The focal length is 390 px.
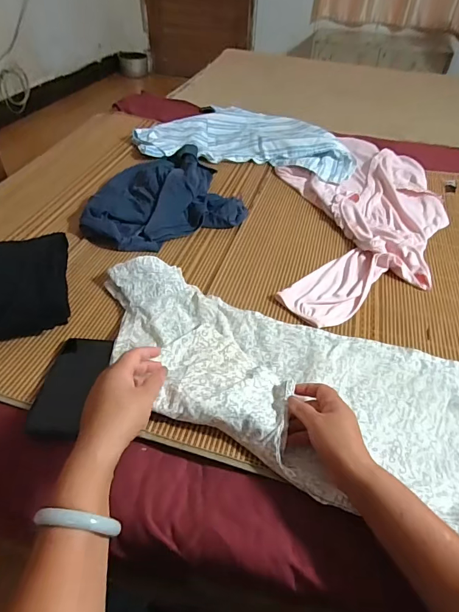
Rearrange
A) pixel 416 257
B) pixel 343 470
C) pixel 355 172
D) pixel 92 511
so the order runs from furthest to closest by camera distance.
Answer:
pixel 355 172 > pixel 416 257 > pixel 343 470 > pixel 92 511

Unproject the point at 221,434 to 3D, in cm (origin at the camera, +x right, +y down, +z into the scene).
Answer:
(-1.0, 16.6, 49.7)

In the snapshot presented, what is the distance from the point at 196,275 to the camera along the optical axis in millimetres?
730

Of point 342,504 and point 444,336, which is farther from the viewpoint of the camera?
point 444,336

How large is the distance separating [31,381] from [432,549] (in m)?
0.505

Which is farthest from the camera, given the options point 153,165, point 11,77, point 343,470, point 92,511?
point 11,77

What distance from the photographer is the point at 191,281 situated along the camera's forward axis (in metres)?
0.718

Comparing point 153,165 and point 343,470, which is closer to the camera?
point 343,470

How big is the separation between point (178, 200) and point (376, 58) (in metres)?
2.245

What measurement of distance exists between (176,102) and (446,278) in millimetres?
1090

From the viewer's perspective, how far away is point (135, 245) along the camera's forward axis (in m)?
0.776

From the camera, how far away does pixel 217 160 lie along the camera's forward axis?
1077 millimetres

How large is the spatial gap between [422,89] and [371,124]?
36.5 cm

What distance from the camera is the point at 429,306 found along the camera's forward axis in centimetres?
71.7

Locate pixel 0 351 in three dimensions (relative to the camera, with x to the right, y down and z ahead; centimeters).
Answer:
(-33.0, 6.6, 56.5)

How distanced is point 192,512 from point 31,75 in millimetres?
2535

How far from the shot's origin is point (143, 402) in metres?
0.406

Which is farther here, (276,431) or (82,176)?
(82,176)

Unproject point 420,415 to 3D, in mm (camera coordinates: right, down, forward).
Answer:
(266, 152, 530)

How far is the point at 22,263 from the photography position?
0.621 m

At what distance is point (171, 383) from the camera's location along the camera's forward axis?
0.509m

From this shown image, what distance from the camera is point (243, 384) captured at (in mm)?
514

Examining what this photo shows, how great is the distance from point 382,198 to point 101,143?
74.6cm
